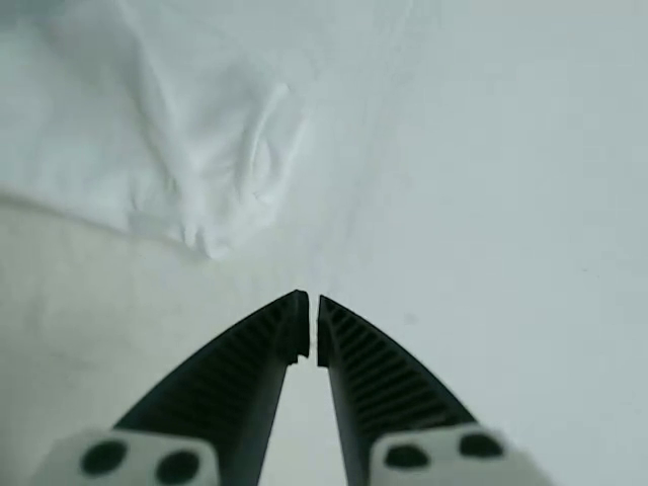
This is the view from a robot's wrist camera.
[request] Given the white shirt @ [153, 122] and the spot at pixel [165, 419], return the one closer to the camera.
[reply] Closer: the spot at pixel [165, 419]
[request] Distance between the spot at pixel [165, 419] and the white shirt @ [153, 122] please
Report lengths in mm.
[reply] Approximately 187 mm.
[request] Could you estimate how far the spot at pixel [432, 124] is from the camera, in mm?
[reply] 256 mm or so.
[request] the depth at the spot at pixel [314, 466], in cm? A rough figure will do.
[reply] The spot at pixel [314, 466] sits about 28 cm away.
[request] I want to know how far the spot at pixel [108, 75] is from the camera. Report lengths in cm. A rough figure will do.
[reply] Around 23 cm.
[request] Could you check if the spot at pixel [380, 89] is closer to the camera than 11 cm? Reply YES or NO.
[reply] NO
